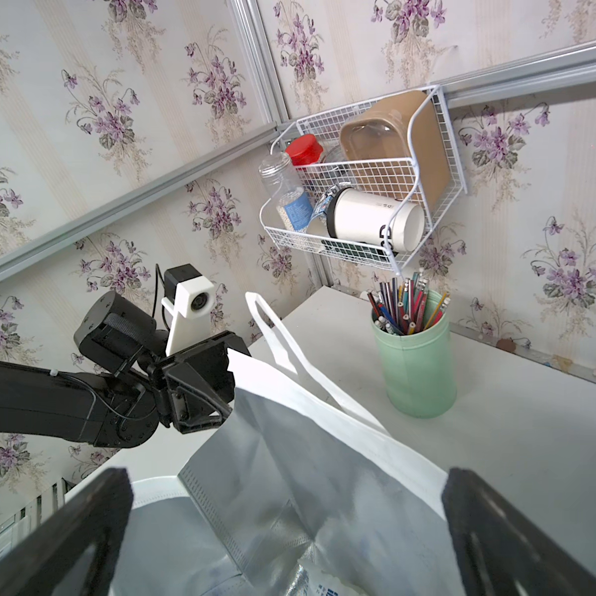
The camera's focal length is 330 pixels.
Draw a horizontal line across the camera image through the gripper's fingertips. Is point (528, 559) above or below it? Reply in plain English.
Point (528, 559) appears below the gripper's fingertips in the camera image.
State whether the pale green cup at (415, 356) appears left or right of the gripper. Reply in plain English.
I'd say right.
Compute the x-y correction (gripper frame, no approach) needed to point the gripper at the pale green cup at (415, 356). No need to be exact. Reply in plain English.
Shift 176 millimeters to the right and 179 millimeters down.
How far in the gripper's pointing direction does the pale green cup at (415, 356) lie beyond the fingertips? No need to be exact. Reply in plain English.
305 millimeters along the approach axis.
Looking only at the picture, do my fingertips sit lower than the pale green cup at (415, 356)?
Yes.
